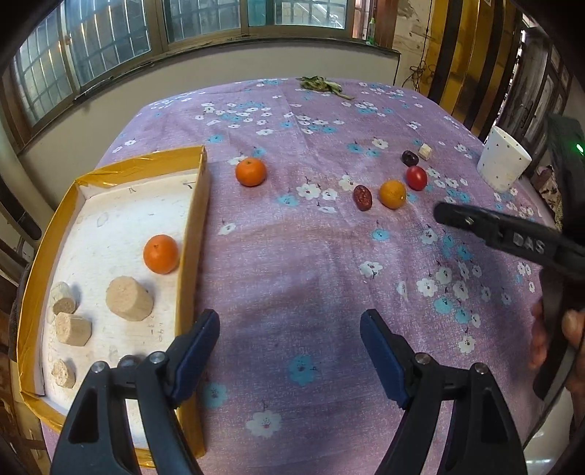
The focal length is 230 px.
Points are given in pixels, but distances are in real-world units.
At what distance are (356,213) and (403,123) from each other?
1.050ft

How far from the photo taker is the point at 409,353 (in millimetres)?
74

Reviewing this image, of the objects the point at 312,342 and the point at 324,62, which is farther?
the point at 324,62

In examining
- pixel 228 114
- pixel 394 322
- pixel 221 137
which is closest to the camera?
pixel 394 322

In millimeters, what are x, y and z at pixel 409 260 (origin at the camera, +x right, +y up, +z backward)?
(118, -9, -197)

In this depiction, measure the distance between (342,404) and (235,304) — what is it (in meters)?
0.12

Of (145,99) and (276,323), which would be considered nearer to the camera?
(276,323)

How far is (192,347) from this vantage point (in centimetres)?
8.0

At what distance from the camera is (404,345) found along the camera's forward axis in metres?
0.08

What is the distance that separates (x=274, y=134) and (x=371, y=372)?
337mm

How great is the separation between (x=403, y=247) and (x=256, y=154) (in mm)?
212

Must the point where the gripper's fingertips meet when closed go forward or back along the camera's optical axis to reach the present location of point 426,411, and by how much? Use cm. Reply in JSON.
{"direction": "back", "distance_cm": 8.5}

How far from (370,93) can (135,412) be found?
0.75m

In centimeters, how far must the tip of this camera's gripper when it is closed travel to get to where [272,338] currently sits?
4.7

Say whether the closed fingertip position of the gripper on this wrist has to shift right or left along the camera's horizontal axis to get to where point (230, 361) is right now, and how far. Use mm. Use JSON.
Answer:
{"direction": "left", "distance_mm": 44}

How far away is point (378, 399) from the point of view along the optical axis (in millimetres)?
134

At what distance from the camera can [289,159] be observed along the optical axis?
266 mm

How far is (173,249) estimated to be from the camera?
0.589ft

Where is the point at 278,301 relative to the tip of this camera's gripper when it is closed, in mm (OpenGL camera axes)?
(-8, -6, -49)

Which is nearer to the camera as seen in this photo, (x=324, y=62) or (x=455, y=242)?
(x=455, y=242)

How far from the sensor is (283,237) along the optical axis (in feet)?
0.69

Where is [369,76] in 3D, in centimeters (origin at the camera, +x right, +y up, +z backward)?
(49.7, 107.7, -99.8)

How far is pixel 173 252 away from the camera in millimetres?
178

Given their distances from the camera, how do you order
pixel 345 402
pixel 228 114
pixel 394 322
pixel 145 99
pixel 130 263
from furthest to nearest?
pixel 145 99 → pixel 228 114 → pixel 130 263 → pixel 394 322 → pixel 345 402

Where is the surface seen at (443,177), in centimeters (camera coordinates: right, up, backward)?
(24.4, 11.8, -27.9)

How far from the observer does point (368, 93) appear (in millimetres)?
468

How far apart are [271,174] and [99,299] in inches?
9.50
